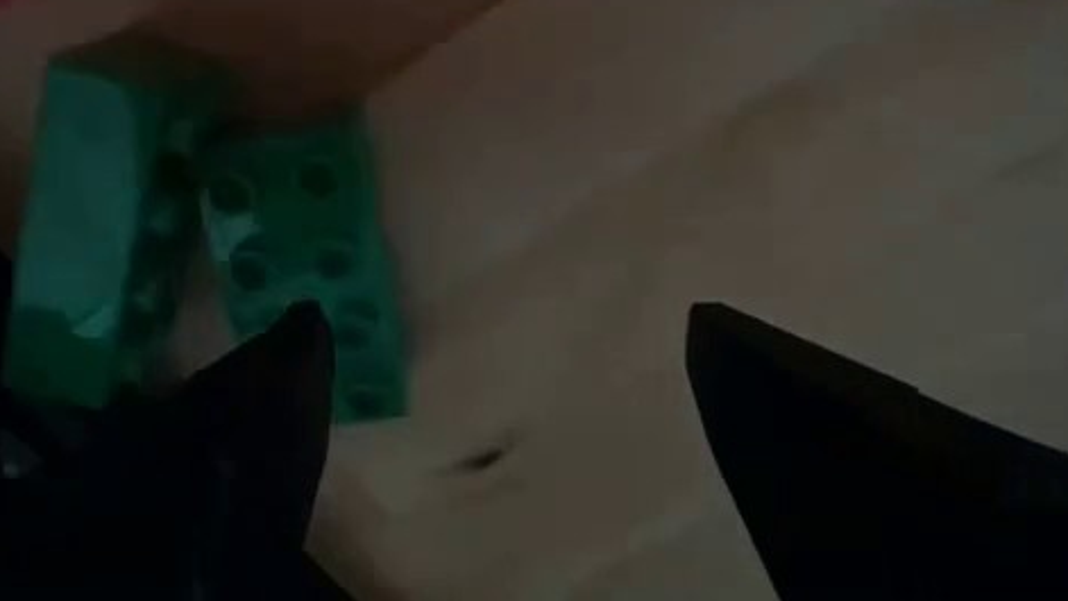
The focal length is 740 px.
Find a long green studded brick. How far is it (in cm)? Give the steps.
Pixel: (298, 241)
Edges: (222, 292), (387, 261)
Size in pixels = sqrt((387 - 222)^2 + (292 - 261)^2) = 168 px
Physical size: about 3.4 cm
Depth = focal length * physical size / size in pixels = 740 * 3.4 / 168 = 15.0 cm
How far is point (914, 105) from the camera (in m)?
0.16
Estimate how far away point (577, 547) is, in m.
0.21
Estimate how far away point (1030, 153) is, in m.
0.17
